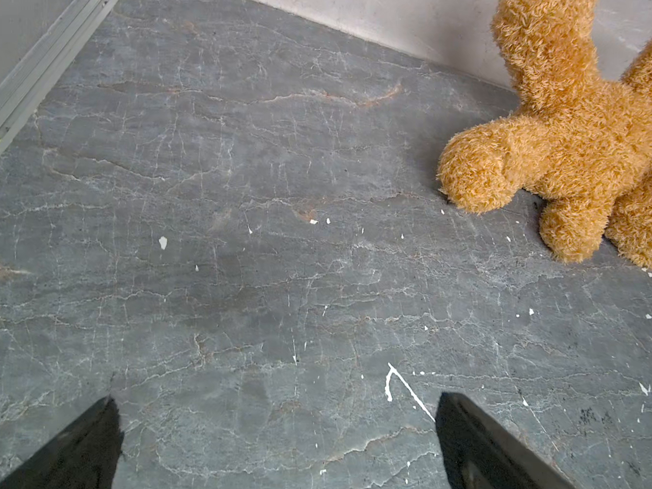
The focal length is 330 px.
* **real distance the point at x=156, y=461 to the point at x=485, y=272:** 30.0 centimeters.
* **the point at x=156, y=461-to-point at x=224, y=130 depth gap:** 11.3 centimeters.
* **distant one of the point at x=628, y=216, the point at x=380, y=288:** The point at x=628, y=216.
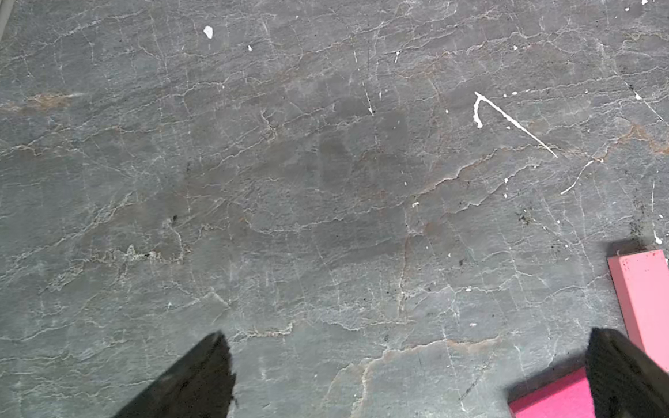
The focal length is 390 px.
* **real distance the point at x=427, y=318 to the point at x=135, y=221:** 19.0 centimeters.
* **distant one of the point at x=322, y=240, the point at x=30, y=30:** The point at x=30, y=30.
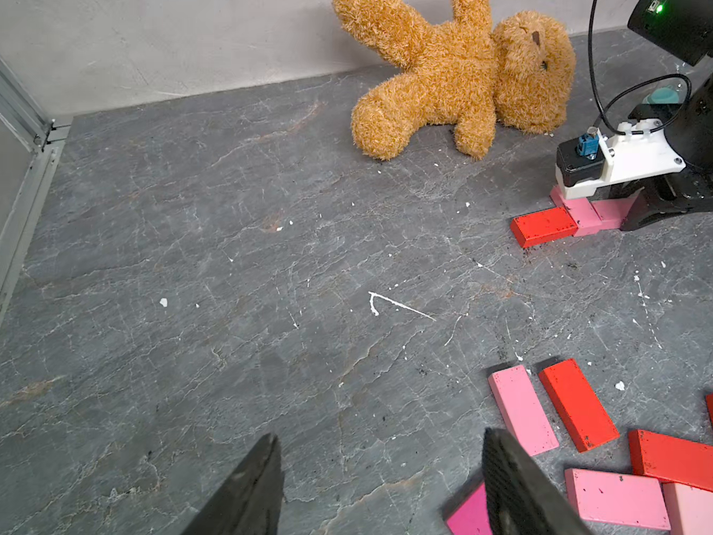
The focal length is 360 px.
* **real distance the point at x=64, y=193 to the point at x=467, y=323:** 48.4 centimeters.
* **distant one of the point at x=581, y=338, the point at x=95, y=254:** The point at x=95, y=254.
